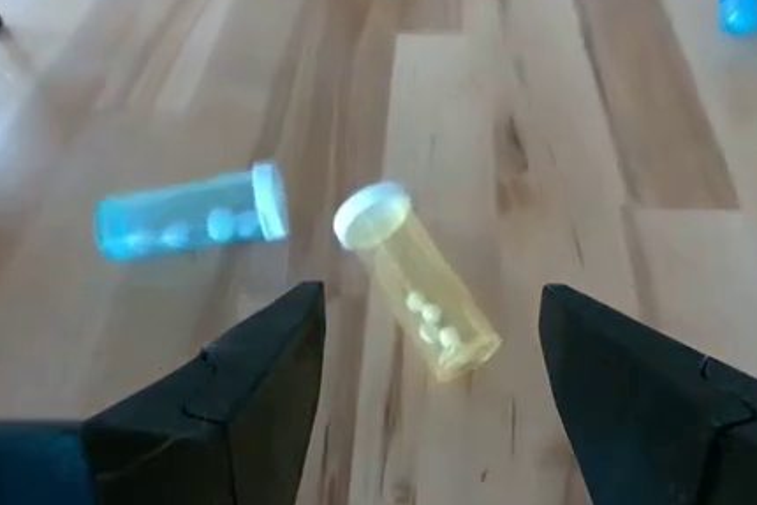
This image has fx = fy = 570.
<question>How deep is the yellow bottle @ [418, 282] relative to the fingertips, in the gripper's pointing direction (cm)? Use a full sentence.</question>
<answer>In the pointing direction, the distance still to close between the jaws and the yellow bottle @ [418, 282] is 7.6 centimetres.</answer>
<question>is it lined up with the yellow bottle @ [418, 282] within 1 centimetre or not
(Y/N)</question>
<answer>N</answer>
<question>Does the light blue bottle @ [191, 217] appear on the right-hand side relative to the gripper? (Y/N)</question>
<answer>N</answer>
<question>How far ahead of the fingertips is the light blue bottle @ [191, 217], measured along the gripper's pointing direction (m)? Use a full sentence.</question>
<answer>The axial distance from the jaws to the light blue bottle @ [191, 217] is 0.091 metres.</answer>
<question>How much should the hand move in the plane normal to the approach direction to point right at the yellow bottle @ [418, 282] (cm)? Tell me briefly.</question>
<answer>Move 0.1 centimetres to the left and 3.2 centimetres down.</answer>
